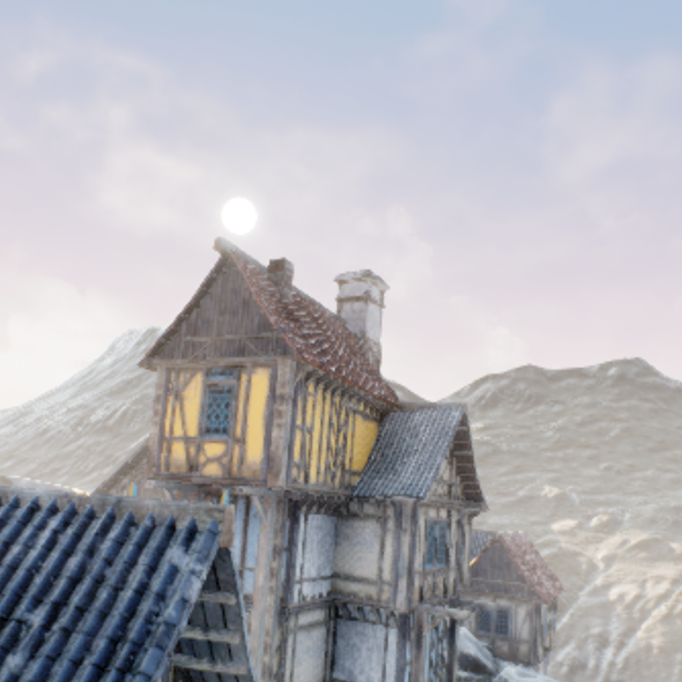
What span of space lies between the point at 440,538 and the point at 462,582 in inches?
229

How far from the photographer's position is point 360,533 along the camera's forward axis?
59.2 ft

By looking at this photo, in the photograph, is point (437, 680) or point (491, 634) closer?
point (437, 680)

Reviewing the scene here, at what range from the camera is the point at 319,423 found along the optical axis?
16.6m

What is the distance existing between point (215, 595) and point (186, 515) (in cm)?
83

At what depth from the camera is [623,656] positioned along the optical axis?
51.0 m

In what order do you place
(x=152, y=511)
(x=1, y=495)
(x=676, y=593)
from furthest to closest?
(x=676, y=593) → (x=1, y=495) → (x=152, y=511)

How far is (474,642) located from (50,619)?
2752 centimetres

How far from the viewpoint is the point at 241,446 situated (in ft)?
50.7

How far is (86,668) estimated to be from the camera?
3.98m

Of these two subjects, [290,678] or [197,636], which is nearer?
[197,636]

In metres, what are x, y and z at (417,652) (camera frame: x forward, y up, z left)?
(16.87, -8.61, -2.08)

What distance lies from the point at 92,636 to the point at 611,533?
8336 cm

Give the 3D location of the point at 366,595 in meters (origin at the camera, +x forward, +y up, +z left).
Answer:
(17.39, -7.20, -0.69)

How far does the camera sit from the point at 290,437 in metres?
15.3

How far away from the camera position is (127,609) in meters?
4.33

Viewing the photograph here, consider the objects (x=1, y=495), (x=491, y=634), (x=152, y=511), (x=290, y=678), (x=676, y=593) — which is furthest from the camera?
(x=676, y=593)

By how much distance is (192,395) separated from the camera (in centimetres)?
1653

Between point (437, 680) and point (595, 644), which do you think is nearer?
point (437, 680)

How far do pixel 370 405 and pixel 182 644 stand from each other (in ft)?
45.2

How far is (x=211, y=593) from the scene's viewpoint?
17.2 feet

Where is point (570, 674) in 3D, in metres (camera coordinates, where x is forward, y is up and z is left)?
(49.72, -27.21, -18.47)

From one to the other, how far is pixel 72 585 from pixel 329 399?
12752 mm
